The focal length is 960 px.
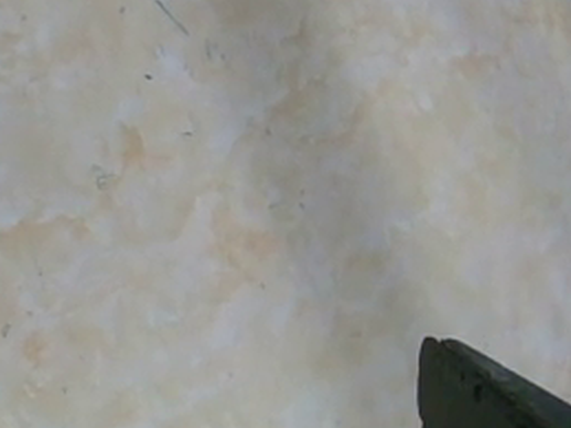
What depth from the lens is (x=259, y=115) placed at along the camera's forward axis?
51.2 centimetres

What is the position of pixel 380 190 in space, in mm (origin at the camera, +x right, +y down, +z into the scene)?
(51, -13, 559)

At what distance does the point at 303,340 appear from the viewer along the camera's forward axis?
1.625 ft

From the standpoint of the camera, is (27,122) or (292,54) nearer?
(27,122)

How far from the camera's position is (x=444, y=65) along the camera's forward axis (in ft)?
2.054

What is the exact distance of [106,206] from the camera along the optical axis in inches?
17.16

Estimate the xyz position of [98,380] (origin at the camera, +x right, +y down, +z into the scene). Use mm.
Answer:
(-83, 73, 411)

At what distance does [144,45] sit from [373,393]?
0.720 ft

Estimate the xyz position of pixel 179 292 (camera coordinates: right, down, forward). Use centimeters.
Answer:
(-5.2, 3.7, 45.2)

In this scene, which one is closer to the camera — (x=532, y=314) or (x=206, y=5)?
(x=206, y=5)

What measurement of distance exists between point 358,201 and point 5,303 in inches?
8.88

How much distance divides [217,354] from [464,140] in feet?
0.803

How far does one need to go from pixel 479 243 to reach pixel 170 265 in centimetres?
23.1

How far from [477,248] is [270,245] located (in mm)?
165

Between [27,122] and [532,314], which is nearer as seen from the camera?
[27,122]

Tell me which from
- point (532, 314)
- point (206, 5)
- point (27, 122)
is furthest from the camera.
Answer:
point (532, 314)

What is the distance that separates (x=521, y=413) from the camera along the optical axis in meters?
0.114

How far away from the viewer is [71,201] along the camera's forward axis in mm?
423

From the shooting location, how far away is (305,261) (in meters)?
0.509

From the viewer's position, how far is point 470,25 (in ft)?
2.147

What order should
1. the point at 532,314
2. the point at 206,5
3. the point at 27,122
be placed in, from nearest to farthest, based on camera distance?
the point at 27,122, the point at 206,5, the point at 532,314

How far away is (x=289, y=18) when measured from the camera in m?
0.544

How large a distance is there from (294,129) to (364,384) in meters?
0.142
